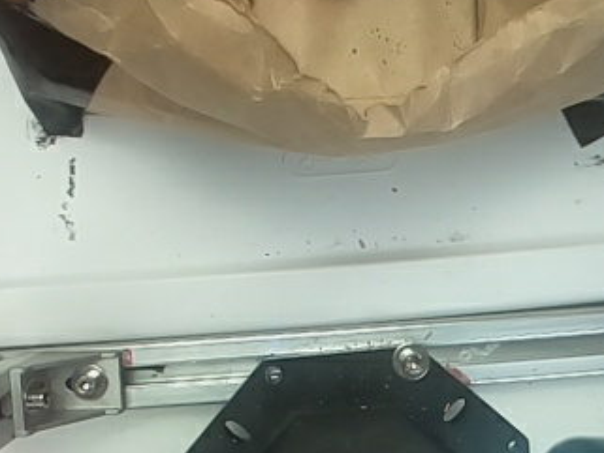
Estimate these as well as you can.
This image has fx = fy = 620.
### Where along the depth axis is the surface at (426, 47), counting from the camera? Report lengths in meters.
0.287 meters

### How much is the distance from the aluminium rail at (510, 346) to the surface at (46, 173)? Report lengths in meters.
0.252 meters

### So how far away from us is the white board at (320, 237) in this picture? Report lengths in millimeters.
310 millimeters

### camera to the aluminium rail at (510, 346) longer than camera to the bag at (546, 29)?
yes

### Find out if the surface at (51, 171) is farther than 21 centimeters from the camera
yes

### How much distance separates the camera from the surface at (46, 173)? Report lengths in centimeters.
31.6 centimeters

